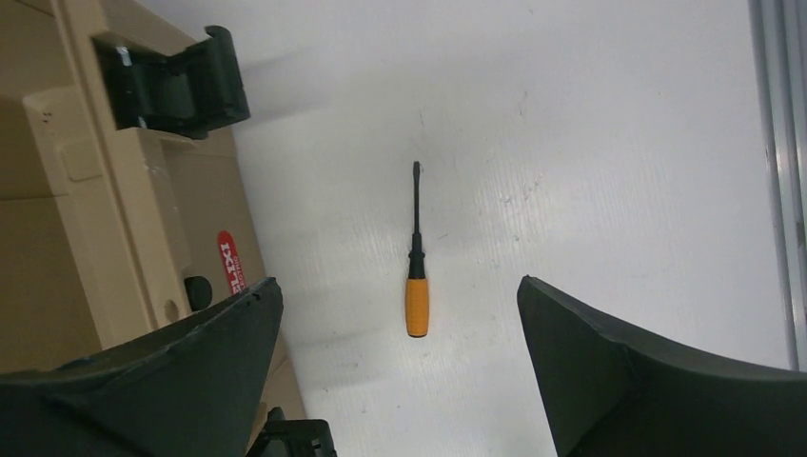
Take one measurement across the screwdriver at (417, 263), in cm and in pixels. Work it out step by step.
Real span ≈ 16.2 cm
Opposite edges: (417, 161), (417, 337)
Span in pixels = 337 - 161 = 176 px
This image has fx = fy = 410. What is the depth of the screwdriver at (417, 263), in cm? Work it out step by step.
Distance from the camera = focal length · real span / span in pixels = 410 · 16.2 / 176 = 37.7 cm
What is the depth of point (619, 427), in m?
0.080
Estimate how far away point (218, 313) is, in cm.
10.0
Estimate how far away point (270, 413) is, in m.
0.299
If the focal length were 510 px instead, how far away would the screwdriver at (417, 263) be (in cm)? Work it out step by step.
Distance from the camera = focal length · real span / span in pixels = 510 · 16.2 / 176 = 46.9 cm
